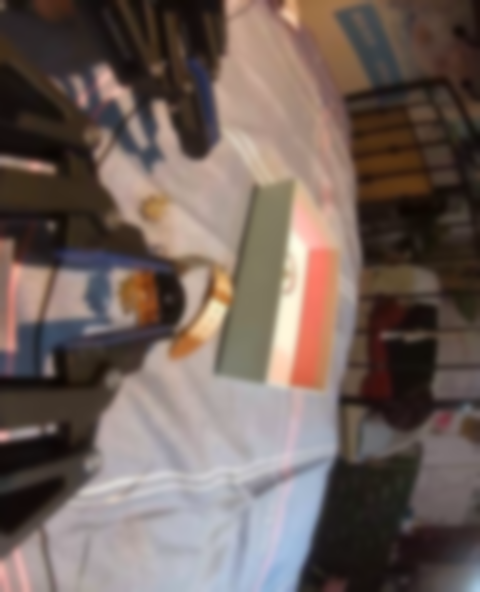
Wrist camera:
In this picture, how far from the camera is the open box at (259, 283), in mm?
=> Approximately 236 mm.
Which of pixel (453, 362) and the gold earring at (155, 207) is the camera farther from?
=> Pixel (453, 362).
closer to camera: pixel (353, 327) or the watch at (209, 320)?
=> The watch at (209, 320).
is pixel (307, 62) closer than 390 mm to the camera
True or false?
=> False.
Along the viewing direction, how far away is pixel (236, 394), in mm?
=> Approximately 247 mm.
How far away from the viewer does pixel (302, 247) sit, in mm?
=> Approximately 380 mm.
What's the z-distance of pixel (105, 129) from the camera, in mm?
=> Approximately 136 mm.
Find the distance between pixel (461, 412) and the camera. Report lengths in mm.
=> Approximately 1728 mm.
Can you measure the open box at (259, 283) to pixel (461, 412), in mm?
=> Approximately 2661 mm.
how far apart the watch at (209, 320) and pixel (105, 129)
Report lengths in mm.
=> Approximately 135 mm.
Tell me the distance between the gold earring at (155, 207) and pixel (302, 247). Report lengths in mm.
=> Approximately 253 mm.
